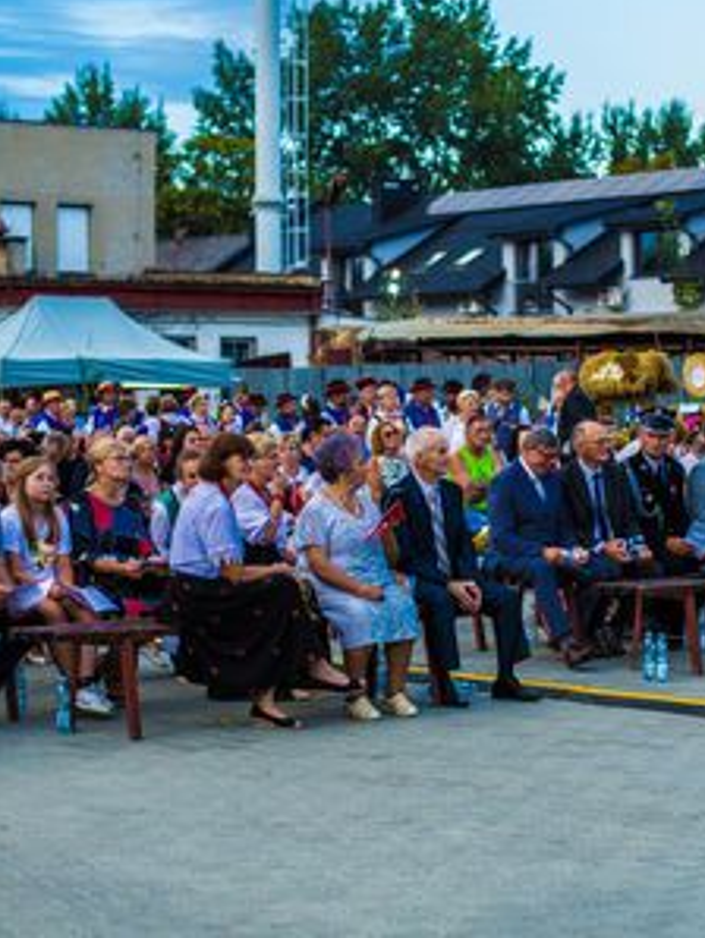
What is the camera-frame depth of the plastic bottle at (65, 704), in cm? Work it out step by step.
Opposite edges: (64, 680), (64, 733)
Physical span across the line of sight ≈ 30.5 cm
Span in the image = 733 - 680 = 53 px
Focal length ≈ 2260 px
Depth = focal length · physical span / span in the image = 2260 · 30.5 / 53 = 1300.6 cm
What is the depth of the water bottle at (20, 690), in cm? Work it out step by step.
Opposite edges: (17, 663), (18, 714)
Physical span across the line of sight ≈ 32.0 cm
Span in the image = √((18 - 17)² + (714 - 663)²) = 51 px
Depth = focal length · physical span / span in the image = 2260 · 32.0 / 51 = 1418.0 cm
